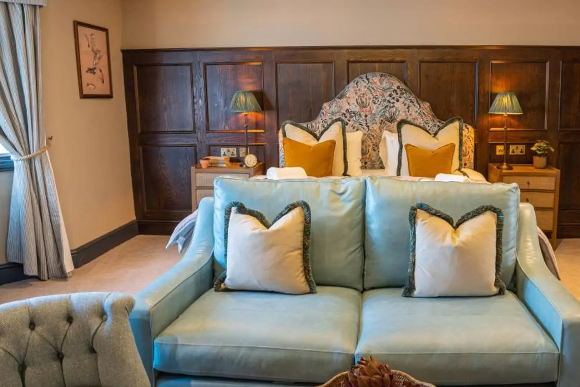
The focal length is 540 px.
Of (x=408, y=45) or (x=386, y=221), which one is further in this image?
(x=408, y=45)

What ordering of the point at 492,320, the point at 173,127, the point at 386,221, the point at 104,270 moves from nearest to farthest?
the point at 492,320, the point at 386,221, the point at 104,270, the point at 173,127

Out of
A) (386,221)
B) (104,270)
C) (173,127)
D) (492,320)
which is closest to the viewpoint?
(492,320)

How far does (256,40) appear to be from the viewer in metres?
5.42

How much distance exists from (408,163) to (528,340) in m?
2.79

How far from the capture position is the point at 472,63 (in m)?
5.01

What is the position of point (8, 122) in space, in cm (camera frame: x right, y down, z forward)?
(-201, -52, 429)

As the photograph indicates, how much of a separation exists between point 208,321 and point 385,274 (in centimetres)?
87

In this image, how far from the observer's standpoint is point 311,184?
2755 mm

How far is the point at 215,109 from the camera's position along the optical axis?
18.3ft

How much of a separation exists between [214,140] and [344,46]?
5.32 ft

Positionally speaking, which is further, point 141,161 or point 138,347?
point 141,161

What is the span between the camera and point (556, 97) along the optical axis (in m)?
4.89

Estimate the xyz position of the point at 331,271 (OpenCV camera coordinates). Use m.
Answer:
(0.21, 0.38, 2.65)

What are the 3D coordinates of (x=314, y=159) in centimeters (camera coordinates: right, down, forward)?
(23, -30, 480)

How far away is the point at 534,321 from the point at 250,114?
3902mm

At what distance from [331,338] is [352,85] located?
3.46m

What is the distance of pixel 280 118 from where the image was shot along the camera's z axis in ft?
17.9

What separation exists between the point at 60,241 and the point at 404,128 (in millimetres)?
2961

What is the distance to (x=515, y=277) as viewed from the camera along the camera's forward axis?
2.48 m

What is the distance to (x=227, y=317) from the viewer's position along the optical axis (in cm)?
230

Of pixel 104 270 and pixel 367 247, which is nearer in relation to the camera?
pixel 367 247

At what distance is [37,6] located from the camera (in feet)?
14.3
